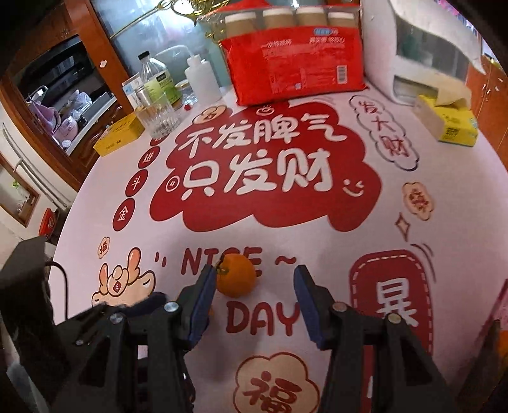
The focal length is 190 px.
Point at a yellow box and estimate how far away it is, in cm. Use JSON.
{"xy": [119, 135], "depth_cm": 39.0}
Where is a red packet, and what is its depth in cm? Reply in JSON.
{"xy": [295, 67], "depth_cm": 26.5}
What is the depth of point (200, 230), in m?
0.22
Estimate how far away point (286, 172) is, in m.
0.24
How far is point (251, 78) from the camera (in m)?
0.28
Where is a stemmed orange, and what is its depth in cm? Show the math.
Pixel: (237, 275)
Opposite edges: (236, 253), (236, 298)
Size in the image = 298 - 253 = 45 px
Physical size ≈ 4.0 cm
Depth = focal length * physical size / size in the image = 190 * 4.0 / 45 = 16.9 cm
